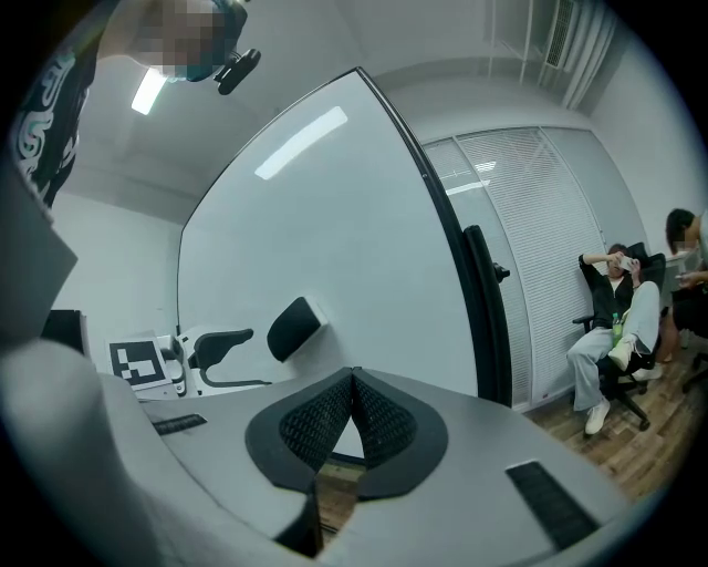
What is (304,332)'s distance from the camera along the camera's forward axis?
21.7 cm

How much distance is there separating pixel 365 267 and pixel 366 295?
0.119 ft

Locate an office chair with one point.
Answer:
(654, 272)

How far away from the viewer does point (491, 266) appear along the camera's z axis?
0.15 meters

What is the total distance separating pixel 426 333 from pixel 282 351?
20.2 centimetres

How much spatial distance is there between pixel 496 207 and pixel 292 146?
4.602ft

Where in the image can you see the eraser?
(293, 327)

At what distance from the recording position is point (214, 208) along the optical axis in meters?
0.47

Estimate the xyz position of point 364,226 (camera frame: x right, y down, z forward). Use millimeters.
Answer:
(14, -76, 222)

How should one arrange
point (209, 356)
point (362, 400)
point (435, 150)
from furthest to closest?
point (435, 150) → point (209, 356) → point (362, 400)

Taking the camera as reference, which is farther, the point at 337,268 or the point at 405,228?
the point at 337,268

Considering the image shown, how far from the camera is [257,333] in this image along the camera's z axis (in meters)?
0.30

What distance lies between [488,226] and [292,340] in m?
1.40

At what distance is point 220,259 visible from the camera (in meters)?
0.40

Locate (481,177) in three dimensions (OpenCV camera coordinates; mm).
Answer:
(1029, -844, 1025)

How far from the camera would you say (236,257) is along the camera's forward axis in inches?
14.00

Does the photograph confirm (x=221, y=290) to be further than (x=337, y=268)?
Yes

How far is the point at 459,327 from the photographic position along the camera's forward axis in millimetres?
166

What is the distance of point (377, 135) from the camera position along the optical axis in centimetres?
22.6
